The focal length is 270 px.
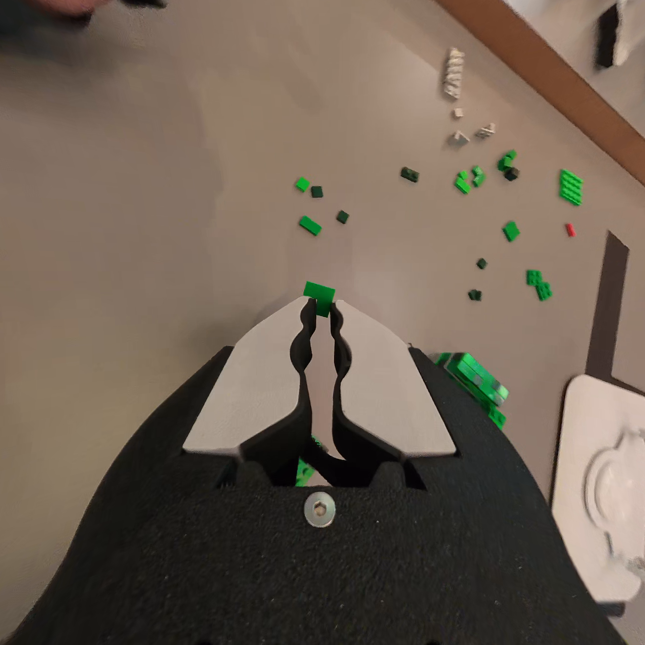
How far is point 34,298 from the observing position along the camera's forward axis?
15.1 cm

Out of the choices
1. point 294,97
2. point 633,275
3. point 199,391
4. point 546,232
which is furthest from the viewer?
point 633,275

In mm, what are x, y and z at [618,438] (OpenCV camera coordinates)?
(340, 133, 311)

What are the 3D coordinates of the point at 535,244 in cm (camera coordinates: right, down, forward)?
(22.8, -8.3, 28.9)

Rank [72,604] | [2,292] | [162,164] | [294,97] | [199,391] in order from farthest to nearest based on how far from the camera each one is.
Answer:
[294,97], [162,164], [2,292], [199,391], [72,604]

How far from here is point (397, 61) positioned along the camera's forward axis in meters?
0.241

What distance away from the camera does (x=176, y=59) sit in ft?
0.593

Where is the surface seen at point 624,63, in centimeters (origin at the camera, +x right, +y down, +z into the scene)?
(34.4, -29.5, 30.9)

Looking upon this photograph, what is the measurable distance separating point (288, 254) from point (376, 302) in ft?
0.266

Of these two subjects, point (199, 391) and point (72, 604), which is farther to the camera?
point (199, 391)

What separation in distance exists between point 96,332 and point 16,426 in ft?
0.199

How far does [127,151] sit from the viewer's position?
16.9 cm

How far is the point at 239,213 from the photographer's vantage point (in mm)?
190

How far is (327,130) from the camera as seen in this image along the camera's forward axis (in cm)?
21.5

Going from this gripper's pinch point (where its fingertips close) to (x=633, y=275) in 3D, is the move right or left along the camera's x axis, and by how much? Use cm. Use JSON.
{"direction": "right", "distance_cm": 39.7}

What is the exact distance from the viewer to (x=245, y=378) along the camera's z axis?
0.082 metres

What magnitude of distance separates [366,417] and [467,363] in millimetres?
171

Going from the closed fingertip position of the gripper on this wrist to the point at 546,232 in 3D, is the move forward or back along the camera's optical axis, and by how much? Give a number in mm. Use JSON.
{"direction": "forward", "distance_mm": 152}

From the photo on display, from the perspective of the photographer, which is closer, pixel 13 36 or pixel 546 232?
pixel 13 36

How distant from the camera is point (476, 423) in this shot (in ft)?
0.228

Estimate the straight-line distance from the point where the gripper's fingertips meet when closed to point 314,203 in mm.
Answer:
106

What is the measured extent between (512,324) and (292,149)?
0.260 metres

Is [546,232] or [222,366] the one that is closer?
[222,366]

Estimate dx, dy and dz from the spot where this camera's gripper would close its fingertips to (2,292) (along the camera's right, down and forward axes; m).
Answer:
(-0.173, -0.006, 0.003)

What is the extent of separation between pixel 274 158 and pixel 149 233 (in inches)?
4.05

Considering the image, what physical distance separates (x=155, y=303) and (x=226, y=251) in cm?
5.6

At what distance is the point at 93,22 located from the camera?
166 mm
